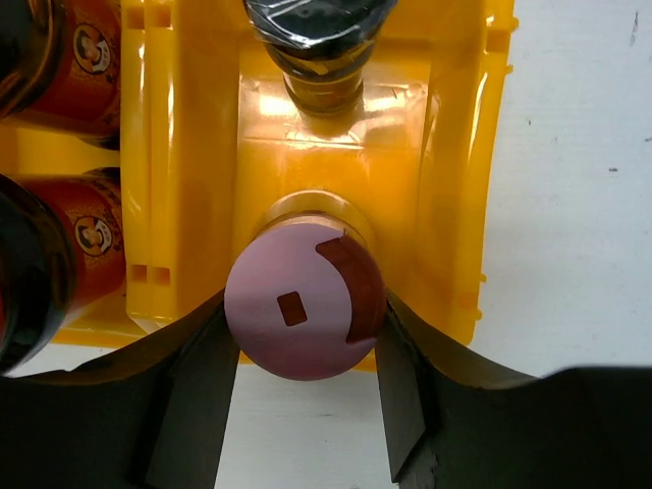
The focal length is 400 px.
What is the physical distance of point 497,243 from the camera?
0.217m

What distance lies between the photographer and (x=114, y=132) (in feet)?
0.539

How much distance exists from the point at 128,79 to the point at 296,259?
0.091 m

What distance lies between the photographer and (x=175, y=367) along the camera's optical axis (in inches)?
3.02

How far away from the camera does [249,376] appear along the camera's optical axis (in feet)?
0.775

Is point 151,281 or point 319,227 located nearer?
point 319,227

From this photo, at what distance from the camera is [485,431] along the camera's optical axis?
4.9 cm

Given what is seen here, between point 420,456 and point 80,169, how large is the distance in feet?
0.737

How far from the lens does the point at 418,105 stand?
0.668 ft

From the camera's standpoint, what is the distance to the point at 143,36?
13.3cm

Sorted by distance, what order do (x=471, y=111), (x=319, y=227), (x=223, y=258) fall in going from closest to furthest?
(x=319, y=227) → (x=471, y=111) → (x=223, y=258)

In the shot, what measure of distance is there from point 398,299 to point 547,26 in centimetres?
17.1

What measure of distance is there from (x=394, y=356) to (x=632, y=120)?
0.663ft

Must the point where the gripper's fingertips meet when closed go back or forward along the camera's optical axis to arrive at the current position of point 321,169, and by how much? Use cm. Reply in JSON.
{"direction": "forward", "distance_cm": 6.2}

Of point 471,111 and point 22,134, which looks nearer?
point 471,111

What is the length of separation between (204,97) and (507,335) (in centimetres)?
19.9

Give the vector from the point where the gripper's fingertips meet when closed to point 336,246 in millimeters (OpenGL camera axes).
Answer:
(9, 18, 45)

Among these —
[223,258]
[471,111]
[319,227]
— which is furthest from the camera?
[223,258]

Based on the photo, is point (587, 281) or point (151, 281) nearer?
point (151, 281)

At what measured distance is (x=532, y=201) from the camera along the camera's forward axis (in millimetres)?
213

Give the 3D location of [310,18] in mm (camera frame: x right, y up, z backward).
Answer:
(-4, 59, -100)

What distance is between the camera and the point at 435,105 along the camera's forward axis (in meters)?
0.181

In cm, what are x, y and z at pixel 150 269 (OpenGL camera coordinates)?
(-6.5, -0.7, -14.6)

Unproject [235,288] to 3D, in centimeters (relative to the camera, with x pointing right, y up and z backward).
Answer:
(-2.5, -1.0, -10.8)

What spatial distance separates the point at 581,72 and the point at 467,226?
0.130 m

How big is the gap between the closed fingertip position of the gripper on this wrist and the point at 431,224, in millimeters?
63

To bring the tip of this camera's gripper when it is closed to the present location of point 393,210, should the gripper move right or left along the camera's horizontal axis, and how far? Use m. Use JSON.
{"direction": "right", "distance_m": 0.042}
